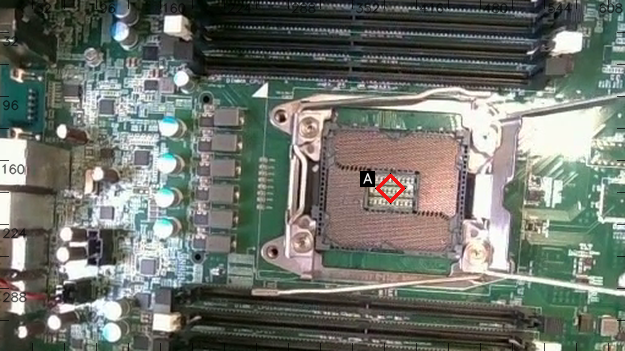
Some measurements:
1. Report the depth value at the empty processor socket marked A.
roughly 19.6 centimetres
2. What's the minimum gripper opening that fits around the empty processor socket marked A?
roughly 5.7 centimetres
